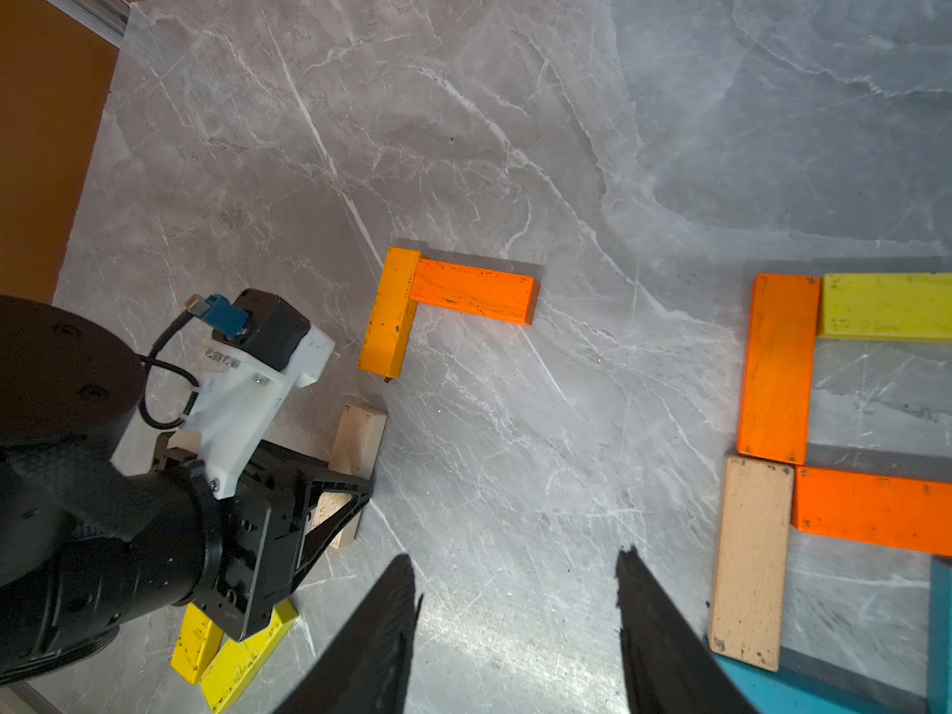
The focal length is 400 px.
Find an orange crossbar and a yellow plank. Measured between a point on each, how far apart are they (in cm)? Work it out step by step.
Orange crossbar: at (923, 516), depth ≈ 17.9 cm
Yellow plank: at (948, 308), depth ≈ 18.7 cm
Difference across the image ≈ 9.0 cm
Depth difference = 18.7 - 17.9 = 0.8 cm
Distance = √(difference across the image² + depth difference²) = √(9.0² + 0.8²) = 9.0 cm
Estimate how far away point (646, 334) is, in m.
0.245
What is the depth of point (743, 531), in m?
0.200
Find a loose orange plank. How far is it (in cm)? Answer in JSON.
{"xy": [475, 290], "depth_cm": 27.3}
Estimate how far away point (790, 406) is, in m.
0.201
